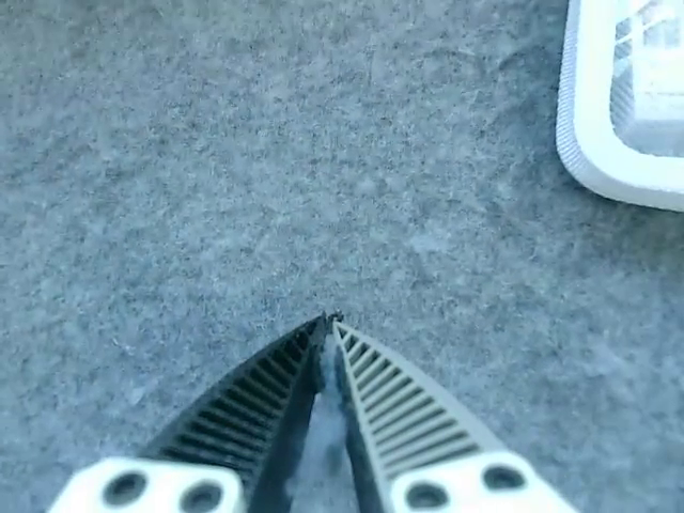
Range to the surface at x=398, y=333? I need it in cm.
15.1 cm
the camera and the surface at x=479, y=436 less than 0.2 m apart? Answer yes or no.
yes
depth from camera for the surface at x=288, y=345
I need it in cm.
12.1 cm
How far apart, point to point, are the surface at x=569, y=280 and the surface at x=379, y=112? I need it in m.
0.085 m
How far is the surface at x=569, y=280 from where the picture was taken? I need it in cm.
14.8 cm
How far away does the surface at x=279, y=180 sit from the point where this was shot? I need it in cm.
17.4 cm
